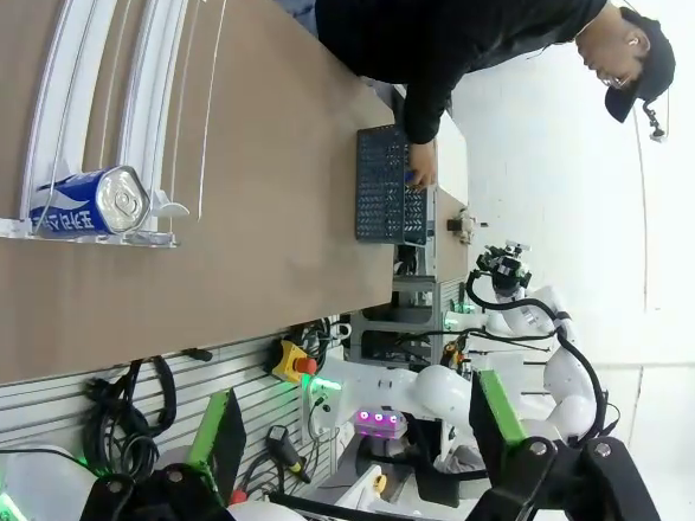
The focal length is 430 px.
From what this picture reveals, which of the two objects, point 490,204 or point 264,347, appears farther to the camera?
point 490,204

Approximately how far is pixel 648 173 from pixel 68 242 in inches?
178.79

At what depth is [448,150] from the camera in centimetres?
306.3

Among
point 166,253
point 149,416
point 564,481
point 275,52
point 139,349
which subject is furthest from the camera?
point 275,52

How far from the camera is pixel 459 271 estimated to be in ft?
11.28

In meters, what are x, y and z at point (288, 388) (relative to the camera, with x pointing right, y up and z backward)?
(-0.148, -0.319, -1.025)

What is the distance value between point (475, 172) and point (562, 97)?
1257 mm

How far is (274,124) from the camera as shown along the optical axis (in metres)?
0.71

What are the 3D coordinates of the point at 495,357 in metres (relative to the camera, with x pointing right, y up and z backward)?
(1.109, -0.717, -3.018)

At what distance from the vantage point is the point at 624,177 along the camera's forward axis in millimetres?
3564

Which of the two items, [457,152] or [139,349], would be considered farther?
[457,152]

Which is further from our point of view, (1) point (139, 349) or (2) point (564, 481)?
(1) point (139, 349)

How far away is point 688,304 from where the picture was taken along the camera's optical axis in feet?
10.54

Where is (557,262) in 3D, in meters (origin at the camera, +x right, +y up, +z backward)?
(2.079, -0.007, -3.907)

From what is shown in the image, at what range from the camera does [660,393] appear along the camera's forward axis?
3.31m

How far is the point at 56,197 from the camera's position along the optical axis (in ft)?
0.99

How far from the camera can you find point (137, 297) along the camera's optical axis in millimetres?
464

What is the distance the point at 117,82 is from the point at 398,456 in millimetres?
3790

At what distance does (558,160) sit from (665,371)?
94.26 inches

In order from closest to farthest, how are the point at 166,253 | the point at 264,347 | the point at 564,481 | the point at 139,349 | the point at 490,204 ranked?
the point at 564,481 → the point at 139,349 → the point at 166,253 → the point at 264,347 → the point at 490,204

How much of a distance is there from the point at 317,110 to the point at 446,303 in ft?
7.45

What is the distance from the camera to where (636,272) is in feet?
11.51

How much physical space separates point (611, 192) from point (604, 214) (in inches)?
9.43
